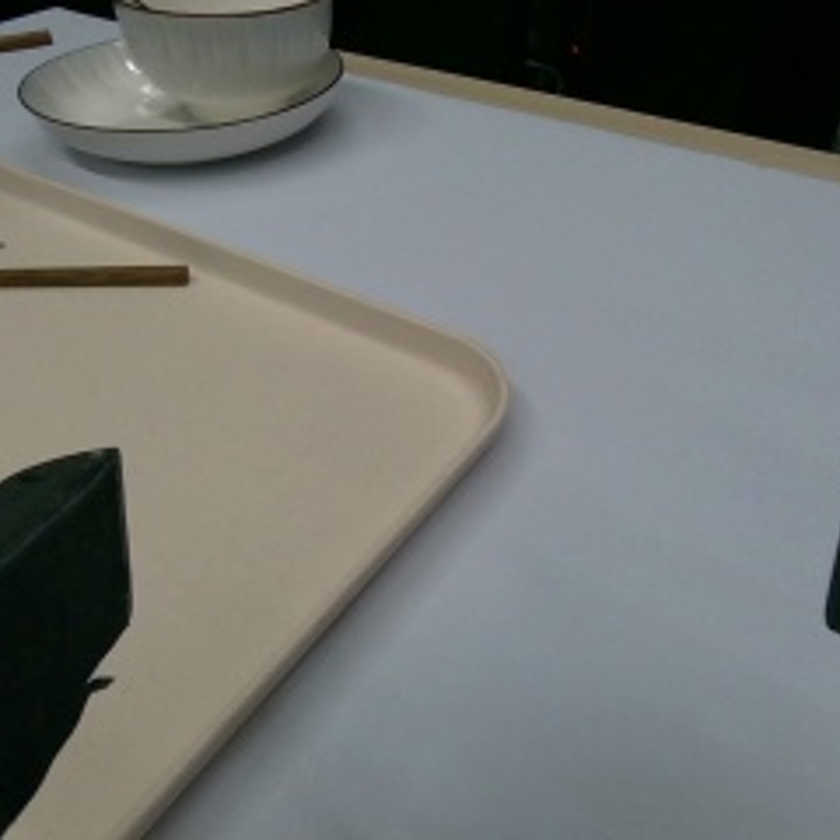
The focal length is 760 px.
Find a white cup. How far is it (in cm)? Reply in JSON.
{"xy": [225, 43], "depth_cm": 37.6}
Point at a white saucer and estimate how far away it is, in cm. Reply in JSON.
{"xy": [99, 106], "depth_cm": 42.9}
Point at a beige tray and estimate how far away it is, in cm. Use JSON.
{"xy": [239, 421], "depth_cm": 25.1}
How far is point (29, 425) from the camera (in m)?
0.250
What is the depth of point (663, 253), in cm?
33.3
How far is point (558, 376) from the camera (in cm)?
27.3
